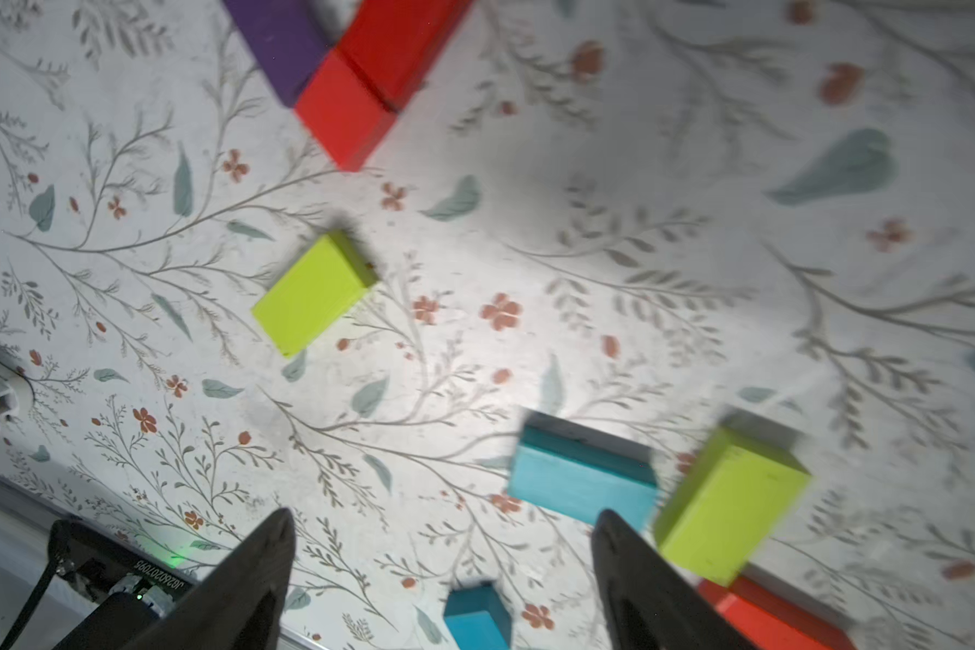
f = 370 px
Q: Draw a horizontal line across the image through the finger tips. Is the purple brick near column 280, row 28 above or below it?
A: Above.
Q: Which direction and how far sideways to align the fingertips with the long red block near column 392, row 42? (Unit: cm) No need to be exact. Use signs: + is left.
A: 2
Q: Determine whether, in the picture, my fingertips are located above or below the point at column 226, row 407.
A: Below.
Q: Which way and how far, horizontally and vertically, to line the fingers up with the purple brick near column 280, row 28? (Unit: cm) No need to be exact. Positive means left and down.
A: [7, -12]
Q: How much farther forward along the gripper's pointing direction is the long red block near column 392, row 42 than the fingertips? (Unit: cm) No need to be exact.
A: 10
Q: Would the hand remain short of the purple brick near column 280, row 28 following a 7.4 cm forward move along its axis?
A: Yes.
